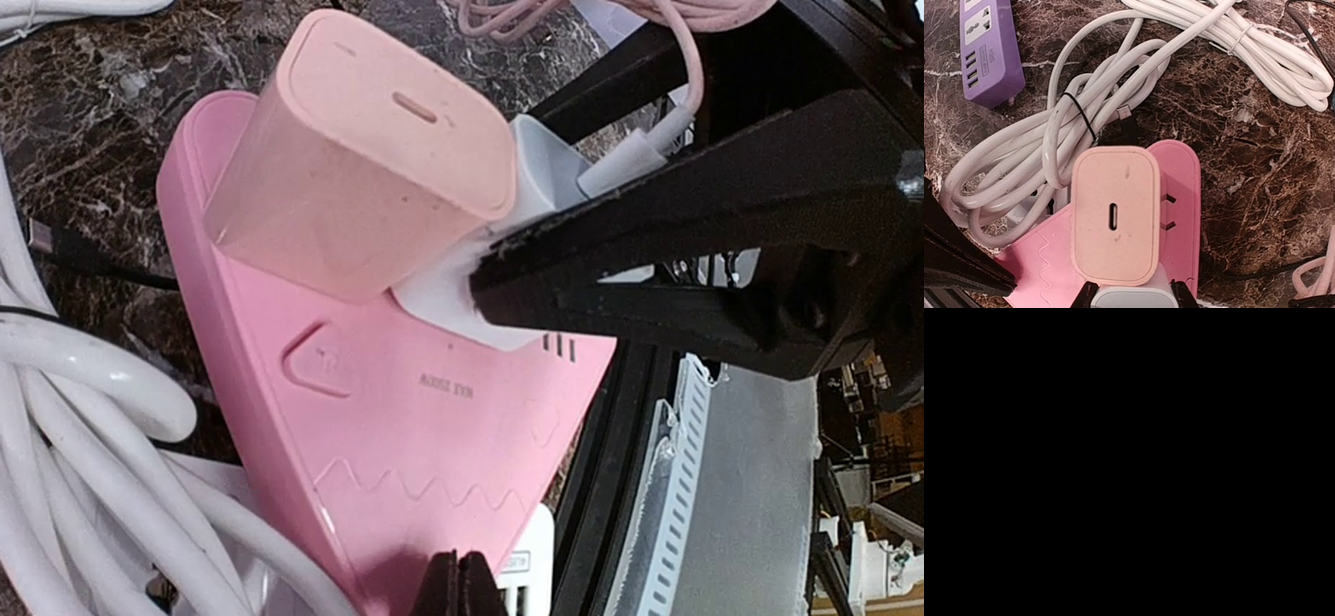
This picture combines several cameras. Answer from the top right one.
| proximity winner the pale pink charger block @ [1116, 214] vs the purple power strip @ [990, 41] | The pale pink charger block. |
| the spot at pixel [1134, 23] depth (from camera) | 7.4 inches. |
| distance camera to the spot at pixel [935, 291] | 7.9 inches. |
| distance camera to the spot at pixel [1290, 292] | 5.6 inches. |
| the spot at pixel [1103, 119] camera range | 6.0 inches. |
